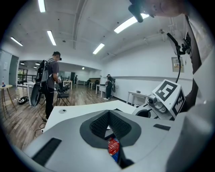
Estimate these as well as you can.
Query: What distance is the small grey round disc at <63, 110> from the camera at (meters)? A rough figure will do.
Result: 0.3
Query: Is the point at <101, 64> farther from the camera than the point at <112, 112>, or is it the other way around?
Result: point at <101, 64>
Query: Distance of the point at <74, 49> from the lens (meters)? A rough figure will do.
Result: 2.9
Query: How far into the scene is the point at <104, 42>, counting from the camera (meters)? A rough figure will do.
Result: 2.4
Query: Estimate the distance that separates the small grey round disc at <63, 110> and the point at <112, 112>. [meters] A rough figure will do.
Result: 0.4
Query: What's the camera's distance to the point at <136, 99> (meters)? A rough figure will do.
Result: 2.1
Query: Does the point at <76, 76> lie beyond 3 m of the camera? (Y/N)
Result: Y
